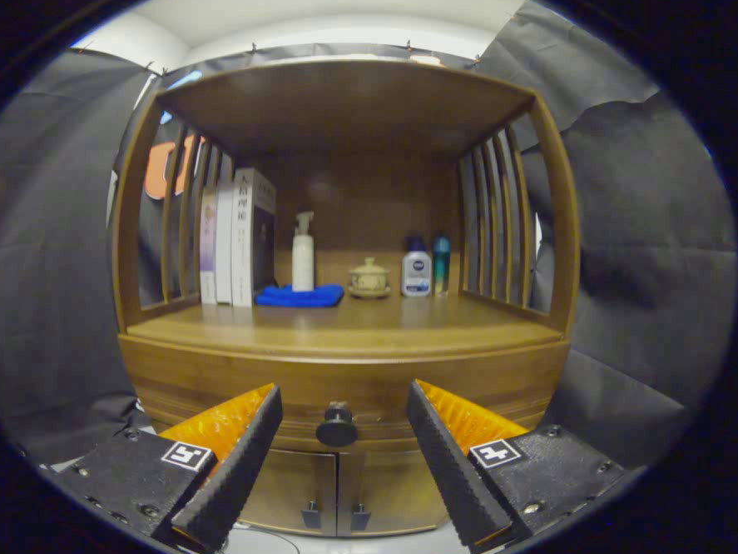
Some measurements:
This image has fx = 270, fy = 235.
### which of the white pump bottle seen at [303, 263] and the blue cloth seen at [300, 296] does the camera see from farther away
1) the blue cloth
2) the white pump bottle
2) the white pump bottle

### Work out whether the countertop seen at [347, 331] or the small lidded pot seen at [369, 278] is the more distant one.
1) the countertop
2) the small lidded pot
2) the small lidded pot

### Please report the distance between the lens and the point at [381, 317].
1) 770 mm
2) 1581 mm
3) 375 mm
3) 375 mm

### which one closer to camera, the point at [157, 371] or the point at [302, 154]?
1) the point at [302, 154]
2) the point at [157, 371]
2) the point at [157, 371]

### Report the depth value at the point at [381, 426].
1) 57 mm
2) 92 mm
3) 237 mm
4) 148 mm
3) 237 mm

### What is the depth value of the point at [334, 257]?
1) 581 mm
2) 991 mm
1) 581 mm

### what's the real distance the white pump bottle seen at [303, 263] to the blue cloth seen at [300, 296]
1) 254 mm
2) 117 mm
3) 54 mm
2) 117 mm

